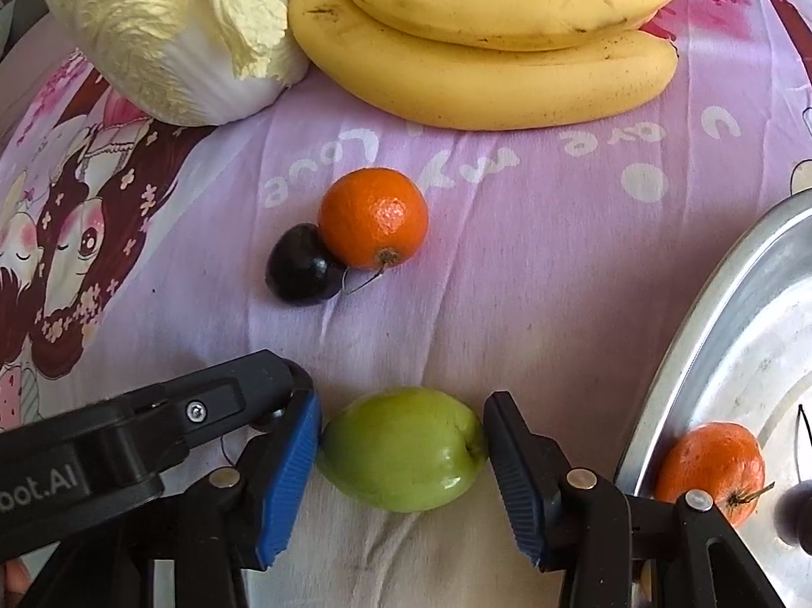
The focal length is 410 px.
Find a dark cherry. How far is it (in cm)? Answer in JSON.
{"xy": [302, 274], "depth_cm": 14.0}
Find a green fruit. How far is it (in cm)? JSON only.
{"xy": [403, 449], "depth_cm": 10.1}
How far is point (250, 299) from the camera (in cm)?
16.0
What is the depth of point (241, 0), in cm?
9.5
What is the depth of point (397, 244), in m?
0.133
